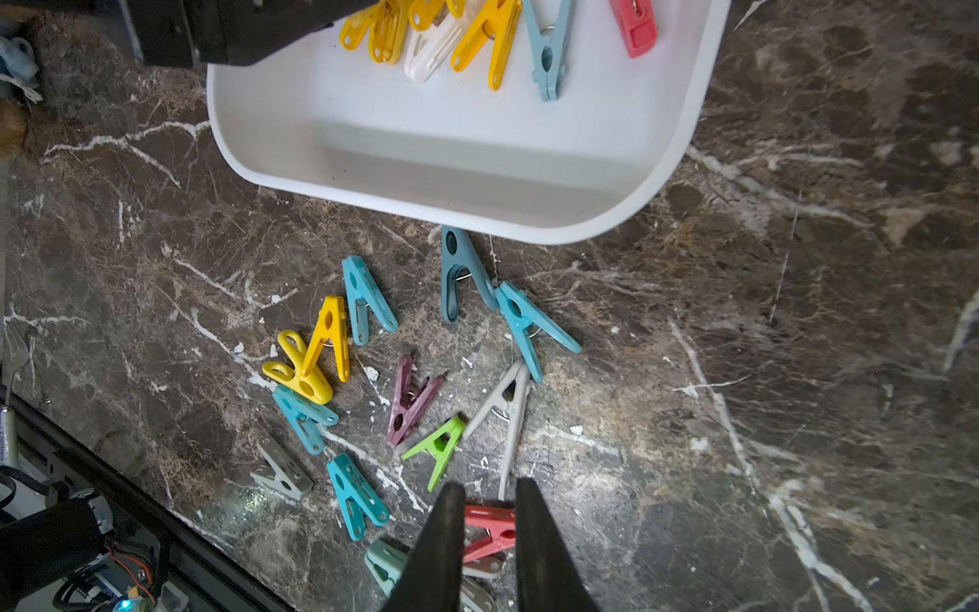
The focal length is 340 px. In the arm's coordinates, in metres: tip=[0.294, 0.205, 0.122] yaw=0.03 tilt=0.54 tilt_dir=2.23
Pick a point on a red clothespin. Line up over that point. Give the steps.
Red clothespin: at (489, 522)
Where the gripper would land: (553, 391)
Offset right in the image ≈ -0.036 m
Offset up in the image ≈ -0.075 m
Image right, in the arm's axes = (cos(yaw), sin(yaw)) = (cos(0.03), sin(0.03)) = (1.000, 0.030)
Image up, in the arm's axes = (-sin(yaw), cos(yaw)) = (-0.030, 1.000)
Move = offset right · image right + offset up · image up = -0.036 · (1.000, 0.030) + (-0.075) · (-0.030, 1.000) = (-0.034, -0.076) m
Goal = tip + move = (0.294, 0.205) + (-0.034, -0.076) = (0.260, 0.129) m
Distance to move = √((-0.034)² + (-0.076)²) = 0.083 m
Lined up already (within 0.02 m)? 0.083 ≥ 0.02, so no
